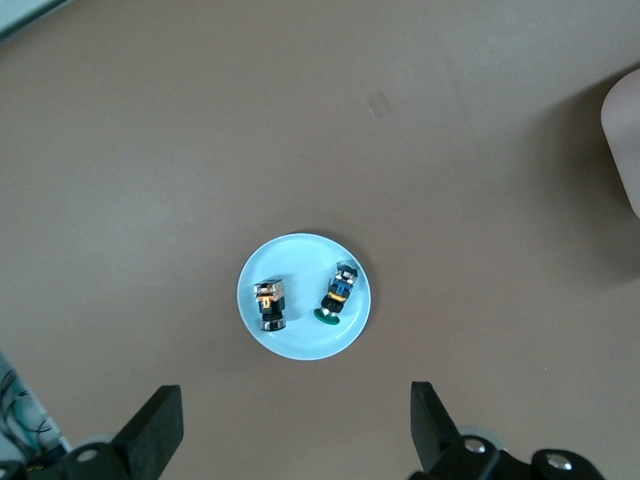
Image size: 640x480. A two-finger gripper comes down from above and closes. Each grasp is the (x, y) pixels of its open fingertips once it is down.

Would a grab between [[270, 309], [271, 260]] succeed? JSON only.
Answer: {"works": false, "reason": "finger_hits_object"}

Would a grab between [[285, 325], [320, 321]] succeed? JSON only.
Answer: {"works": false, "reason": "finger_hits_object"}

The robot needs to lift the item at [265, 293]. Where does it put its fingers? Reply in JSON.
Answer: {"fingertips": [[256, 302], [291, 298]]}

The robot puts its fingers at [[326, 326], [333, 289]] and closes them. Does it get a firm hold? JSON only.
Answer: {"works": false, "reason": "too_narrow"}

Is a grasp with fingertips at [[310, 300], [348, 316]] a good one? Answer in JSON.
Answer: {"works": true}

